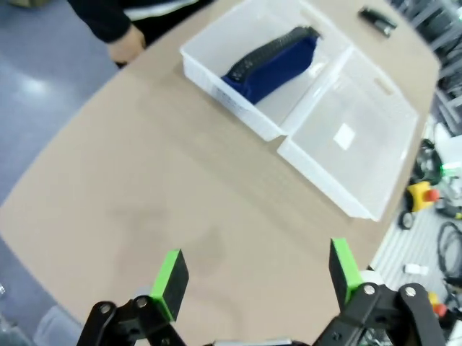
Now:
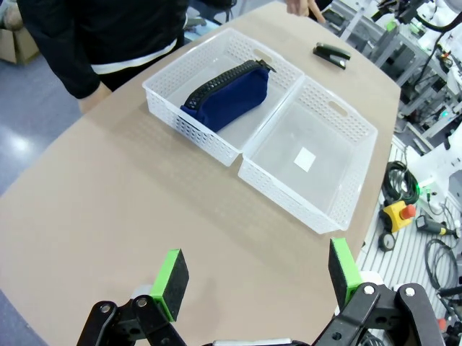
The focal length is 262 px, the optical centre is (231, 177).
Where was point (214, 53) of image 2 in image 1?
[256, 11]
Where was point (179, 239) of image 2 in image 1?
[216, 217]
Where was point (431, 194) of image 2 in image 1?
[453, 178]
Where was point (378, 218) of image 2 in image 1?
[402, 196]
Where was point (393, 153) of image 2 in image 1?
[423, 131]
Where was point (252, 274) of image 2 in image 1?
[283, 254]
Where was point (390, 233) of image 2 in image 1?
[410, 212]
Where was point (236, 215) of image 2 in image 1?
[273, 194]
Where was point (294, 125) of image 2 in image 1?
[336, 98]
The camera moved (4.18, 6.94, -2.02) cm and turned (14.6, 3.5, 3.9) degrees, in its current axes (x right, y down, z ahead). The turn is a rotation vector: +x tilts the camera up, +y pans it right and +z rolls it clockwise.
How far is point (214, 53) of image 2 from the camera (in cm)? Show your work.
In image 1: (256, 11)
Lens distortion: too large to triangulate
Depth ≈ 56.7 cm
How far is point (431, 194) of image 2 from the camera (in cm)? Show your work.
In image 1: (453, 178)
Lens distortion: too large to triangulate
Depth ≈ 74.0 cm
